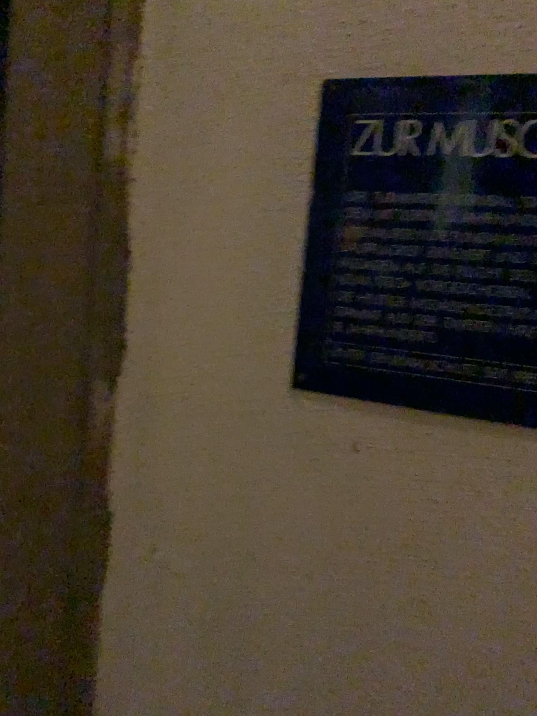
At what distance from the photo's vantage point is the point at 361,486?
551mm

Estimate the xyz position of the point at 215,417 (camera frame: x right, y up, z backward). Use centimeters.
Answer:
(-5, -7, -60)

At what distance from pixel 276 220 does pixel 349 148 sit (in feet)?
0.30

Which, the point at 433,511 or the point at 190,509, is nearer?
the point at 433,511

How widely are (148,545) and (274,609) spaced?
153 millimetres

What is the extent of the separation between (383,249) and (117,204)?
28cm

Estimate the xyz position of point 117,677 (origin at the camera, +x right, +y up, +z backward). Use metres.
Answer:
(-0.17, -0.37, -0.68)

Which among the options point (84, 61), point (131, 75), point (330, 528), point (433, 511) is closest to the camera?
point (433, 511)

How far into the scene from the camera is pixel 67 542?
0.69 m

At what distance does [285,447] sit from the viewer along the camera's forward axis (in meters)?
0.57

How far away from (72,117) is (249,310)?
1.02ft

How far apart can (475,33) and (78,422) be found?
1.85 feet

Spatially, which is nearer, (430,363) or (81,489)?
(430,363)

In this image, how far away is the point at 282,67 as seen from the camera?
55 cm

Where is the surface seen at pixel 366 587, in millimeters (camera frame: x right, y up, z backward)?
(92, -220, -555)

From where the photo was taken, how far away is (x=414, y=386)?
0.52 m

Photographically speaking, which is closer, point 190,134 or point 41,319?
point 190,134

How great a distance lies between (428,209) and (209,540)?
0.38 metres

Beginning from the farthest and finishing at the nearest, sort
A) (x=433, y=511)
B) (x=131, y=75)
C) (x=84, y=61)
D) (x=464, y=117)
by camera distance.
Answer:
(x=84, y=61)
(x=131, y=75)
(x=433, y=511)
(x=464, y=117)

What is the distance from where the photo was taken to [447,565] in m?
0.52

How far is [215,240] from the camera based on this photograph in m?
0.58

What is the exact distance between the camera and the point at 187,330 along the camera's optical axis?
61 centimetres

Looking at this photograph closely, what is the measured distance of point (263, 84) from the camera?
21.8 inches
